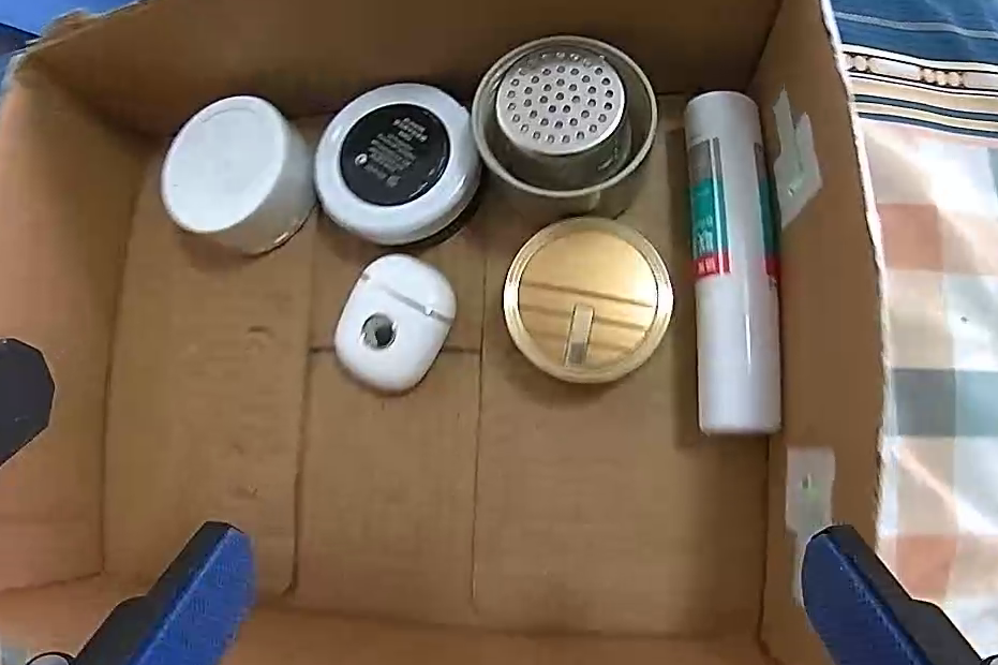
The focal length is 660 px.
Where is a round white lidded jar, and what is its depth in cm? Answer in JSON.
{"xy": [231, 173], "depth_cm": 26.0}
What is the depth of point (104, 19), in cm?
21.3
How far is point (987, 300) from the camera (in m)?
0.241
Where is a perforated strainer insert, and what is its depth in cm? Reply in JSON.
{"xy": [565, 119], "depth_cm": 22.4}
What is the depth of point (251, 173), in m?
0.259
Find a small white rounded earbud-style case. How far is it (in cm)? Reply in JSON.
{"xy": [393, 325], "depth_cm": 27.0}
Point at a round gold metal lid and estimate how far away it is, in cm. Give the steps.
Location: (586, 297)
Endpoints: (504, 313), (671, 289)
Size in pixels = sqrt((671 - 504)**2 + (313 - 289)**2) = 169 px
Physical size ~ 6.3 cm
Depth = focal length * physical size / size in pixels = 660 * 6.3 / 169 = 24.6 cm
